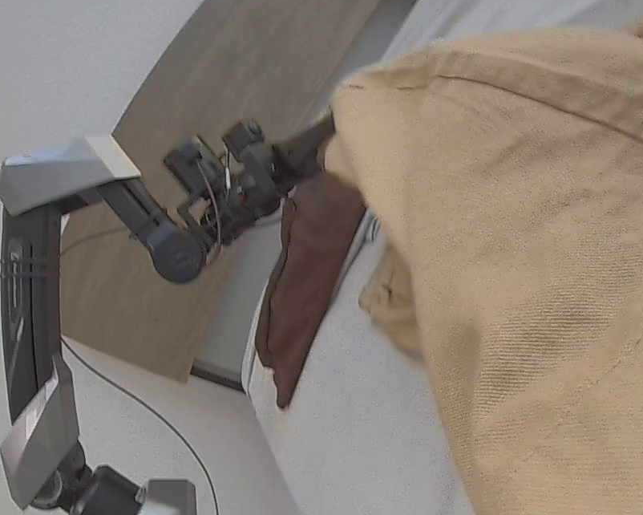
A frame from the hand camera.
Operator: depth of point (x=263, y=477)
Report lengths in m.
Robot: 1.060 m
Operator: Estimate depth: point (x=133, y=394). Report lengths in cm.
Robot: 101.5 cm
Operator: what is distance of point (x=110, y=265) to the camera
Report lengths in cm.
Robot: 96.4 cm
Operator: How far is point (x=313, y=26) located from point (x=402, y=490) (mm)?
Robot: 1162 mm
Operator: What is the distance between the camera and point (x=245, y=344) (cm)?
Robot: 102.5 cm
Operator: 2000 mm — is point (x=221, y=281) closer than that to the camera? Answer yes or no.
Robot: Yes
